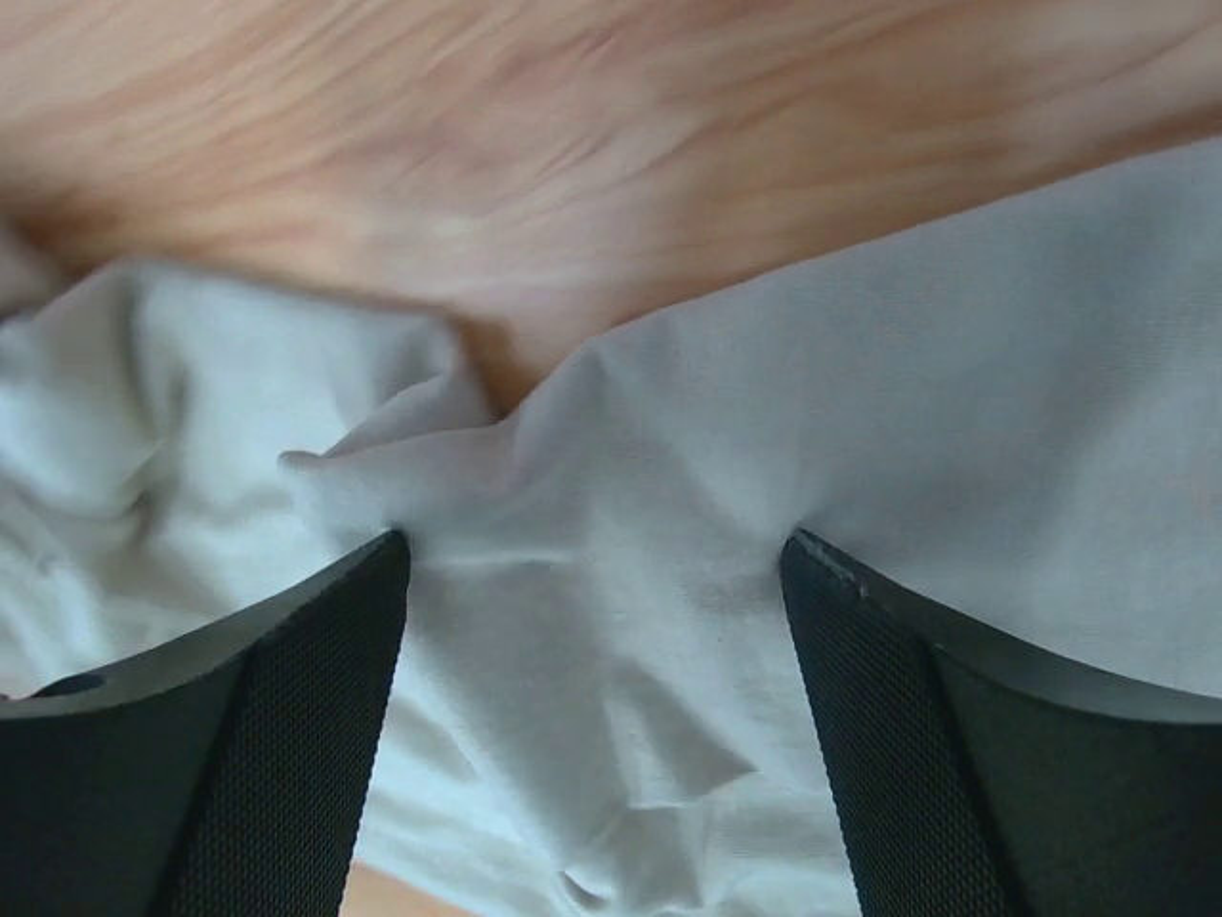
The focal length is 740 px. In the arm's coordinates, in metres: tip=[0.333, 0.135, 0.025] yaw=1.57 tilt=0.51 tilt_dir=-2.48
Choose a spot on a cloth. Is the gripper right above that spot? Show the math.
Cloth: pixel (978, 396)
Where the gripper would land: (606, 542)
Error right in the image ≈ 0.064 m
Error up in the image ≈ 0.039 m
Image right, in the arm's axes = (cos(yaw), sin(yaw)) = (cos(1.57), sin(1.57)) = (0.001, 1.000)
Image up, in the arm's axes = (-sin(yaw), cos(yaw)) = (-1.000, 0.001)
Move = error right · image right + error up · image up = 0.064 · (0.001, 1.000) + 0.039 · (-1.000, 0.001) = (-0.039, 0.064) m
Target = tip + move = (0.333, 0.135) + (-0.039, 0.064) = (0.294, 0.199) m
Distance to move = √((-0.039)² + 0.064²) = 0.075 m
Lined up (within 0.02 m)? 0.075 ≥ 0.02, so no
